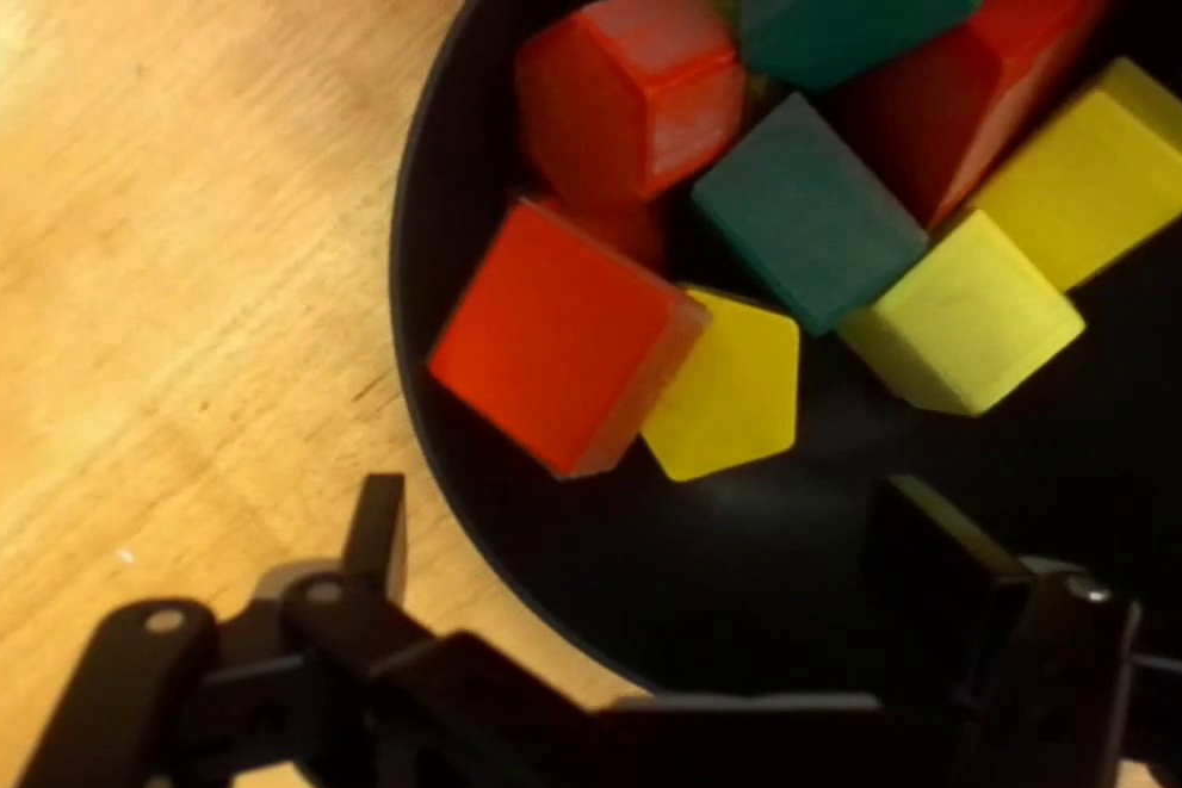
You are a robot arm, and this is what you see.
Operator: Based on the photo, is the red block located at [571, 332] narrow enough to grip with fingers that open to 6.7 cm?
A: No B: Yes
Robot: B: Yes
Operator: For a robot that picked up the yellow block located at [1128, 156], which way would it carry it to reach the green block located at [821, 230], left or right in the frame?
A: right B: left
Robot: B: left
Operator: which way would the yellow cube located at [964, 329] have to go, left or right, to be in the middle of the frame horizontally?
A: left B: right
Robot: A: left
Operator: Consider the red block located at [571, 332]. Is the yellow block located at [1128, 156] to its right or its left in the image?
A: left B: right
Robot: B: right
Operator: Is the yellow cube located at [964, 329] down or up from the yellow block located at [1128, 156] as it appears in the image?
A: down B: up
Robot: A: down
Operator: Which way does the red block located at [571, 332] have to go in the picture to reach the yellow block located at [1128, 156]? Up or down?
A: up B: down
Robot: A: up
